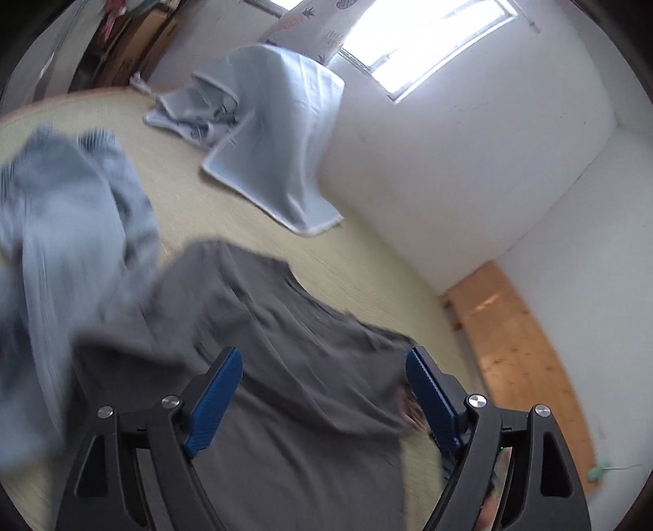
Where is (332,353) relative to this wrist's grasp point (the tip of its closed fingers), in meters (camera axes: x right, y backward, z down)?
(0.018, -0.275, 0.081)

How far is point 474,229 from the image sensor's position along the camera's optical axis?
4.145 feet

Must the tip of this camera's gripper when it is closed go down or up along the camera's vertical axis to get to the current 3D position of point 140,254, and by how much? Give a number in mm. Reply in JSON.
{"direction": "up", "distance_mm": 69}

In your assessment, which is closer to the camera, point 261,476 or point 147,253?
point 261,476

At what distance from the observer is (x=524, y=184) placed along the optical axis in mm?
1049

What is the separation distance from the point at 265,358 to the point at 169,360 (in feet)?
0.443

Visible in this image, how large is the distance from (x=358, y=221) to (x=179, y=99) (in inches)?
37.30

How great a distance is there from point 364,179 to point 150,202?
1.021m

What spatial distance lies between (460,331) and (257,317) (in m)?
1.375

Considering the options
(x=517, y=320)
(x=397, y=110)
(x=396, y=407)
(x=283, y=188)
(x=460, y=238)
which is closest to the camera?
(x=396, y=407)

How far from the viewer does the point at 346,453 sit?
1.014 feet

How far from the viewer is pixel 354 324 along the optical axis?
0.506m

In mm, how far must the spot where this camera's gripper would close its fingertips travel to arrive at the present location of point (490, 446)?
96

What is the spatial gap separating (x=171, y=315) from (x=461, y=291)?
161.1cm

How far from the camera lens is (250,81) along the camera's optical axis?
0.598 meters

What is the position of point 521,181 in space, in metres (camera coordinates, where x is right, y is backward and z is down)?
(1.182, -1.040, -0.603)

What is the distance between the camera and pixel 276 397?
0.292 meters

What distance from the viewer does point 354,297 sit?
66.3 centimetres

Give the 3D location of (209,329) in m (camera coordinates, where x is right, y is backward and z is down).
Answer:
(-0.138, -0.284, 0.057)

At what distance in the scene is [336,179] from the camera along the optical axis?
44.72 inches

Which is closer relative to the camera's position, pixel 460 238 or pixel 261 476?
pixel 261 476

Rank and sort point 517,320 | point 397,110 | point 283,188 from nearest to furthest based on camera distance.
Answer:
point 283,188, point 397,110, point 517,320

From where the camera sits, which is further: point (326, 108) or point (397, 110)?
point (397, 110)

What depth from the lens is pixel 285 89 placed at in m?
0.591

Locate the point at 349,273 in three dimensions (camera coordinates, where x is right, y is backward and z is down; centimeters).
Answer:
(8.0, -73.7, -3.1)

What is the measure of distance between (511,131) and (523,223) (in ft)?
2.007

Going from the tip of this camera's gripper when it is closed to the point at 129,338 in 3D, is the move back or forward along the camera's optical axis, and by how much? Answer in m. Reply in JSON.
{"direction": "forward", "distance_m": 0.058}
